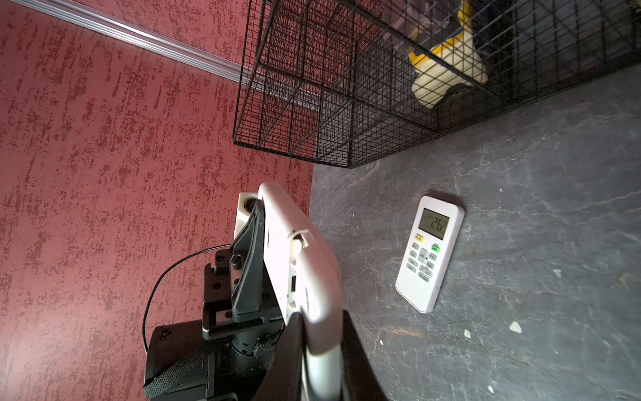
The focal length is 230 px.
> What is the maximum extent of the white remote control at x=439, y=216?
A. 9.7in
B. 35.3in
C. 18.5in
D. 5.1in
D. 5.1in
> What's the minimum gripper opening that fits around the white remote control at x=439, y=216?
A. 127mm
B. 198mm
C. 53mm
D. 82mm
C. 53mm
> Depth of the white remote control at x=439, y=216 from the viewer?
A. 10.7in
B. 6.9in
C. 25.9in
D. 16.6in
A. 10.7in
